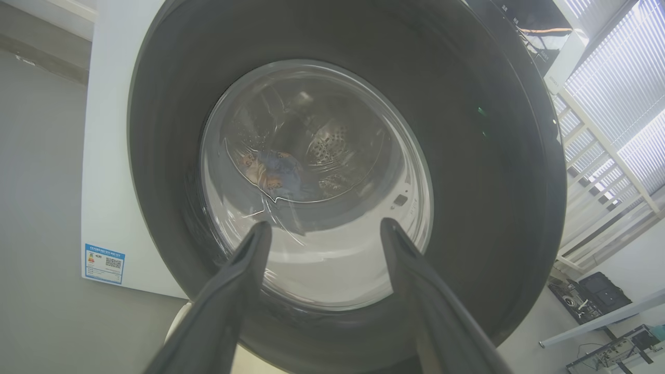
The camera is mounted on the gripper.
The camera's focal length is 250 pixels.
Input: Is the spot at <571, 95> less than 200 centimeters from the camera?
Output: Yes.
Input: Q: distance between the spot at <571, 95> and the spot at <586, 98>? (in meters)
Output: 0.14 meters.
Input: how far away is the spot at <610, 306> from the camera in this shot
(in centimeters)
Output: 186 centimeters.
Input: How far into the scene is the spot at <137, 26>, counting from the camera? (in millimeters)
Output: 269 millimeters.
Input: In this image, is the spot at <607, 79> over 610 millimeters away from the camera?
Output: Yes.
